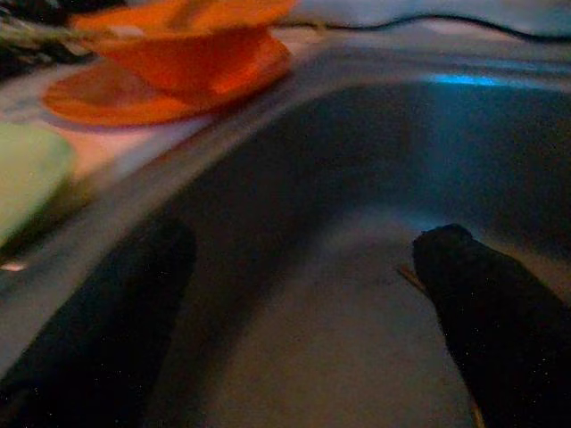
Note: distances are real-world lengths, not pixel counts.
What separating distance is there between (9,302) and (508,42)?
402 millimetres

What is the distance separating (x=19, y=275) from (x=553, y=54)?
0.394 m

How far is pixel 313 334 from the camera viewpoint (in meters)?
0.318

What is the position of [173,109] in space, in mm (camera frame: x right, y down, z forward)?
(-90, -83, 288)

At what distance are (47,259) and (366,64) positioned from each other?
29.2cm

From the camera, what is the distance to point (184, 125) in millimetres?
275

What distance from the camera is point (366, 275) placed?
1.161 feet

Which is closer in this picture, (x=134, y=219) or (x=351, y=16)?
(x=134, y=219)

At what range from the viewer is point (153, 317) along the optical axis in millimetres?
76

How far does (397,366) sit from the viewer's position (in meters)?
0.290

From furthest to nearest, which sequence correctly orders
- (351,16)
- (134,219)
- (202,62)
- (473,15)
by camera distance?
(351,16) → (473,15) → (202,62) → (134,219)

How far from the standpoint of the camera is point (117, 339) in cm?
6.2

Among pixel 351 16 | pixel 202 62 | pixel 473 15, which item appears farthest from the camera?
pixel 351 16

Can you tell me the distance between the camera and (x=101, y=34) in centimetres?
25.8

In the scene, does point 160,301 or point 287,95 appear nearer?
point 160,301

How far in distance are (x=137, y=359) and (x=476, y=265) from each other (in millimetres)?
73

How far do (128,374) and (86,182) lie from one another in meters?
0.196

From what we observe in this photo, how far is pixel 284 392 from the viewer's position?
286mm

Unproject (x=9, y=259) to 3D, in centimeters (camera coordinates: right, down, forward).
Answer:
(-13.9, 2.4, 17.9)

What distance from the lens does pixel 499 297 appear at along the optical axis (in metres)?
0.069

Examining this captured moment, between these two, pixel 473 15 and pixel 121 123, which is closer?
pixel 121 123

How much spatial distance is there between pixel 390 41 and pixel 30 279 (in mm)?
356

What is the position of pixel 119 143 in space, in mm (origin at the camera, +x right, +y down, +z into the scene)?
(-124, -51, 266)
